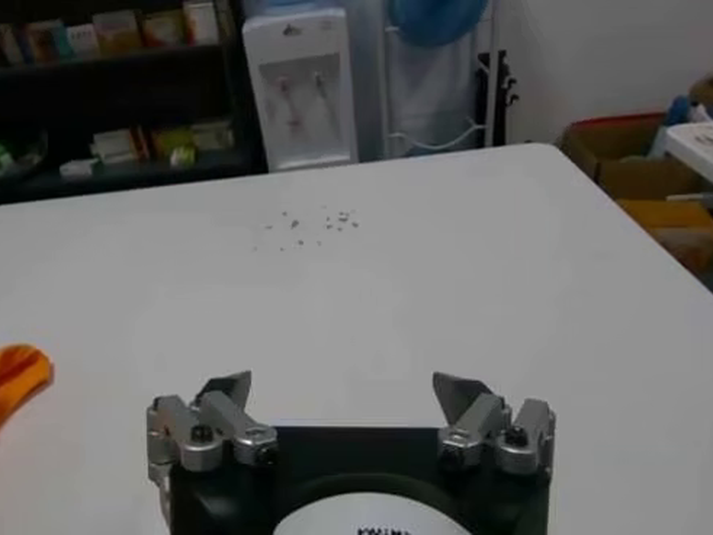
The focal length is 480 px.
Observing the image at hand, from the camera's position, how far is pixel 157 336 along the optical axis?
0.395 m

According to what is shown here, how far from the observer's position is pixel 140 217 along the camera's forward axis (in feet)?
1.917

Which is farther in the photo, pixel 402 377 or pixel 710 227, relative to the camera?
pixel 710 227

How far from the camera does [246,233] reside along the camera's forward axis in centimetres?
52.7

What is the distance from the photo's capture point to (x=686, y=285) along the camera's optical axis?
38.9 cm

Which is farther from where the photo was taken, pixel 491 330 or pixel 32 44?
pixel 32 44

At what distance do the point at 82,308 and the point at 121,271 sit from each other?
63 mm

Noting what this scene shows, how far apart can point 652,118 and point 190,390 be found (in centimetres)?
206.5

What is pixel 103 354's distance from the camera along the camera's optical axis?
382 millimetres

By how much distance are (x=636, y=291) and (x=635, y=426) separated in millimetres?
134

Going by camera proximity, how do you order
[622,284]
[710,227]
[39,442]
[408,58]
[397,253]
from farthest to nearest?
1. [408,58]
2. [710,227]
3. [397,253]
4. [622,284]
5. [39,442]

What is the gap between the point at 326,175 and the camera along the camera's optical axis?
63.2 cm

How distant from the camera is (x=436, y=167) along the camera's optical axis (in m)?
0.618

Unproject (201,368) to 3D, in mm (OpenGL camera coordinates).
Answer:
(-121, -78, -360)

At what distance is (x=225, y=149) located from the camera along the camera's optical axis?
1730 mm

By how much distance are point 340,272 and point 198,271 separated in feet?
0.485

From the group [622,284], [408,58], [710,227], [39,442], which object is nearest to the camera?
[39,442]

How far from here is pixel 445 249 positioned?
1.518ft

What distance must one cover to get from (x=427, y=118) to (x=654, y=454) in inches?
68.62

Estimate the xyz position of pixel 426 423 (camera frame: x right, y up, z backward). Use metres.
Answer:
(0.043, -0.099, -0.305)

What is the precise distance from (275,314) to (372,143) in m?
1.574

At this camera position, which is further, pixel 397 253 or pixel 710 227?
pixel 710 227

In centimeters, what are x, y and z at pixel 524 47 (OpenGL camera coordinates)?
(59.8, 78.6, -174.4)
